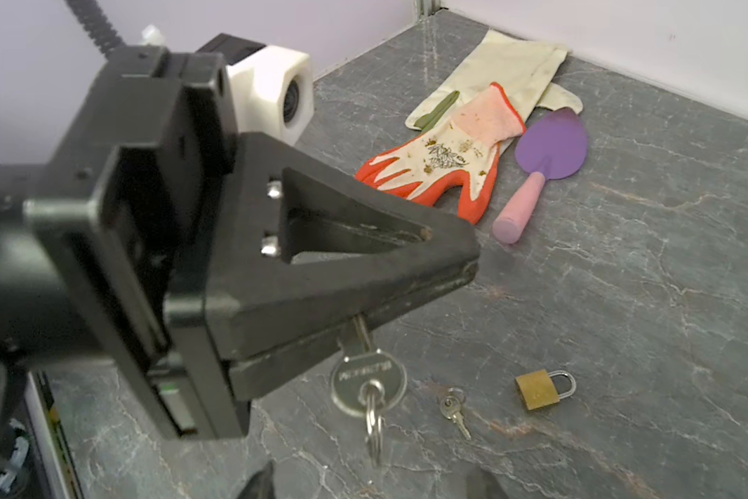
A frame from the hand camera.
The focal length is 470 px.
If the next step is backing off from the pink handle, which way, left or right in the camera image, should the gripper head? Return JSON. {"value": "left"}
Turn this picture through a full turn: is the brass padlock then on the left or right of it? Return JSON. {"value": "right"}
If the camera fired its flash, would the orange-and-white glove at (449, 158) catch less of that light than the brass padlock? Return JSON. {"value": "yes"}
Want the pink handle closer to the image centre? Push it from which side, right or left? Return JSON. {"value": "right"}
